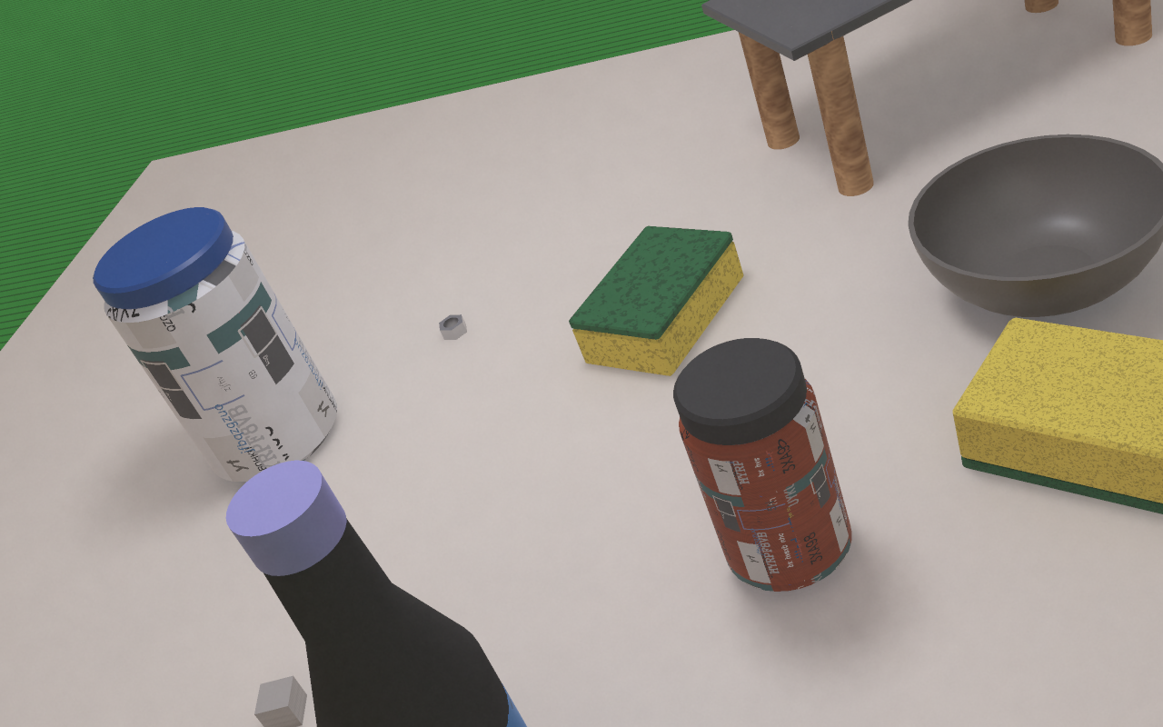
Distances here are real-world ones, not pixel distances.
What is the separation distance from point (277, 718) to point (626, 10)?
285.0 centimetres

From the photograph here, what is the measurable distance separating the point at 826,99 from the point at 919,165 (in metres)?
0.087

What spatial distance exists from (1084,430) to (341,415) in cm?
45.0

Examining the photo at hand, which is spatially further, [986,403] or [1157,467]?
[986,403]

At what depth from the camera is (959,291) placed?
65.0 centimetres

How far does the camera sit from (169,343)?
70.2 cm

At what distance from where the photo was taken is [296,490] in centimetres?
36.3

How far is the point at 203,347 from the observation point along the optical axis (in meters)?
0.707

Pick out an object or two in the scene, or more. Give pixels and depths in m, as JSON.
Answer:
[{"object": "bowl", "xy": [1041, 223], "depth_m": 0.711}, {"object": "jar", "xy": [763, 463], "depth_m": 0.522}]

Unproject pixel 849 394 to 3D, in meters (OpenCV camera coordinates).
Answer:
(0.142, 0.017, 0.666)

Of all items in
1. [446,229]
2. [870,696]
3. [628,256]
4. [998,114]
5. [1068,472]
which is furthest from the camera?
[446,229]

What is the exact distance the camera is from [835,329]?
71.1 centimetres

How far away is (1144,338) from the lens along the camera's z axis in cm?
57.7

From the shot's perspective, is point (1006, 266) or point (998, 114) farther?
point (998, 114)

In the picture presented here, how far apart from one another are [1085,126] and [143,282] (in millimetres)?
572

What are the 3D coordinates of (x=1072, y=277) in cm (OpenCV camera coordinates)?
(23.7, -4.1, 60.8)

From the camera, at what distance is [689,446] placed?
1.764ft

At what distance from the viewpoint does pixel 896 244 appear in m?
0.754
